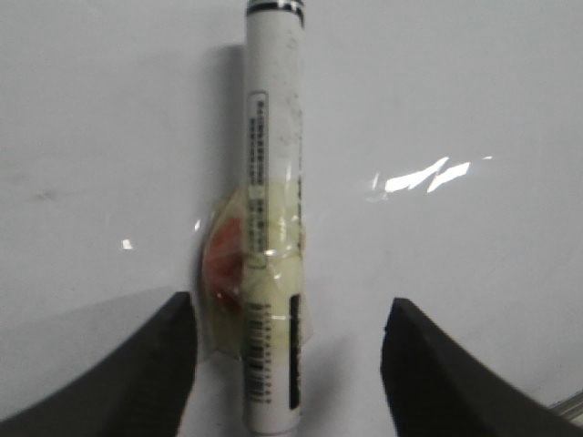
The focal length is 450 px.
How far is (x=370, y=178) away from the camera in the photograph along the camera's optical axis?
14.4 centimetres

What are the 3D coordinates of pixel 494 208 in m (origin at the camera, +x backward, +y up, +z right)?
(-0.165, -0.003, 0.074)

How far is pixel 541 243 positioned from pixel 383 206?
2.90 inches

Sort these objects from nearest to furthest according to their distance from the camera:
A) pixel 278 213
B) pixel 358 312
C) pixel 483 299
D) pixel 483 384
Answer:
pixel 483 384
pixel 278 213
pixel 358 312
pixel 483 299

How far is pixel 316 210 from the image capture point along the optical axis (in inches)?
5.37

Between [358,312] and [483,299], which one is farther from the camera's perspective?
[483,299]

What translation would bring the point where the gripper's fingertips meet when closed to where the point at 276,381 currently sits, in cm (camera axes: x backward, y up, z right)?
(1.4, -0.8, -0.3)

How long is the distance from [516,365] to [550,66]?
11.5 centimetres

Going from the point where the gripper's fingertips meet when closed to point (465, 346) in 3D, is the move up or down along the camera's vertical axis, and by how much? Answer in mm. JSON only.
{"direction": "down", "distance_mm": 19}

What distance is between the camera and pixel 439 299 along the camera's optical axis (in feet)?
0.510

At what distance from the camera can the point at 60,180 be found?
0.110m

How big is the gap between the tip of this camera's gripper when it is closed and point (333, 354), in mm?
31

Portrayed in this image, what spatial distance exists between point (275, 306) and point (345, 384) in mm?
56

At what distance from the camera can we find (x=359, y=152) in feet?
0.467

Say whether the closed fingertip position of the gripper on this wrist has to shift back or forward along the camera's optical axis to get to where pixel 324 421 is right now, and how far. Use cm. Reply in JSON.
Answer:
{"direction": "forward", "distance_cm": 2.3}

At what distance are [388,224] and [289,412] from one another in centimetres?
6.8

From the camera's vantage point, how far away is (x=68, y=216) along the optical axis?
0.110m

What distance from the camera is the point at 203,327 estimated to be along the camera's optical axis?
0.127m

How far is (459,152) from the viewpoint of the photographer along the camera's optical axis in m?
0.158

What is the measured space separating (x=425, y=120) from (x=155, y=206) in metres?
0.093

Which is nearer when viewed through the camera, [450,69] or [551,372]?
[450,69]

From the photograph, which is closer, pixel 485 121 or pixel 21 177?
pixel 21 177

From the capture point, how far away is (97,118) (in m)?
0.113

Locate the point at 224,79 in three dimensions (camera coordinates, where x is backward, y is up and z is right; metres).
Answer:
(-0.125, 0.034, -0.019)

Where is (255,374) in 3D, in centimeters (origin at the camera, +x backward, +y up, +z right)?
(-10.3, -4.0, -0.8)

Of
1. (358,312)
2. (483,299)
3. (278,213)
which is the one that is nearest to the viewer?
(278,213)

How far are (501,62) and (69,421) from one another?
0.557 ft
